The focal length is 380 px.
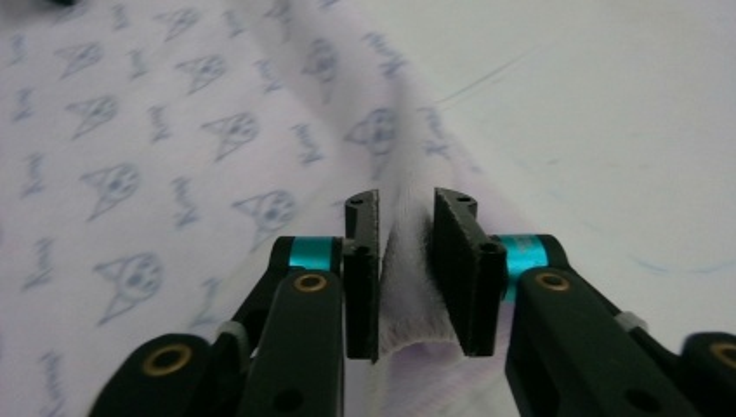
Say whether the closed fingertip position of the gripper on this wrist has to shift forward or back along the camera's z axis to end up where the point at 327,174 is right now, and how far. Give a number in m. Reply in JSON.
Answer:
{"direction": "forward", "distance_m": 0.062}

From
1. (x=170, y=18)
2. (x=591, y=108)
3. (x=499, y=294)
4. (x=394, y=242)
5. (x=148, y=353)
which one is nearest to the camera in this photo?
(x=148, y=353)

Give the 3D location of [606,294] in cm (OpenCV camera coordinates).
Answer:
(9.2, 3.3, 14.3)

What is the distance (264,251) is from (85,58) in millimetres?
181

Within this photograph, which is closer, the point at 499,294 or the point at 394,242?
the point at 499,294

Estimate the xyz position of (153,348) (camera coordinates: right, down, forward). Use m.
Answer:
(-0.032, 0.021, 0.056)

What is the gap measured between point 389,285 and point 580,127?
0.137m

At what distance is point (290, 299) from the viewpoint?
0.065 meters

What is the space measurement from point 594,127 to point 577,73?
0.120 ft

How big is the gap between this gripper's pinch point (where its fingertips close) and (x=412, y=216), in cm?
1.7

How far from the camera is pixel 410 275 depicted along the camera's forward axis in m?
0.108

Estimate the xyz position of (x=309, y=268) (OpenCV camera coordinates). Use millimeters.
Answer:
(-12, 13, 82)

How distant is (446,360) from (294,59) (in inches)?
6.69

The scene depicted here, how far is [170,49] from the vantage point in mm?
225

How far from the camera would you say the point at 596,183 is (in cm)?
16.7

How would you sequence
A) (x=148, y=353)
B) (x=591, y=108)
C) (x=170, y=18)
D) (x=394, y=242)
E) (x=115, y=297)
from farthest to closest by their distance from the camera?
(x=170, y=18)
(x=591, y=108)
(x=115, y=297)
(x=394, y=242)
(x=148, y=353)

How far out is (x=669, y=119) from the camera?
0.183 meters

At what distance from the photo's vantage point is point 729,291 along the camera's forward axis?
143 mm

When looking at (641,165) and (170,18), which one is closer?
(641,165)

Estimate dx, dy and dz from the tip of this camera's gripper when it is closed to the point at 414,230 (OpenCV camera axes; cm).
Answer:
(0.6, 0.1, 1.0)

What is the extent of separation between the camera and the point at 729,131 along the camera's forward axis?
17.9 cm

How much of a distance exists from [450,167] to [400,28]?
11.0 cm

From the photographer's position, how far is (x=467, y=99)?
193 mm

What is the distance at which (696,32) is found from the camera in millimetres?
211

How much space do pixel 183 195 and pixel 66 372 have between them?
0.262ft

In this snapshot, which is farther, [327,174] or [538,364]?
[327,174]

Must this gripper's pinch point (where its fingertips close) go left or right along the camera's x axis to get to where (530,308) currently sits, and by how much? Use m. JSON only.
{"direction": "right", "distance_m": 0.020}
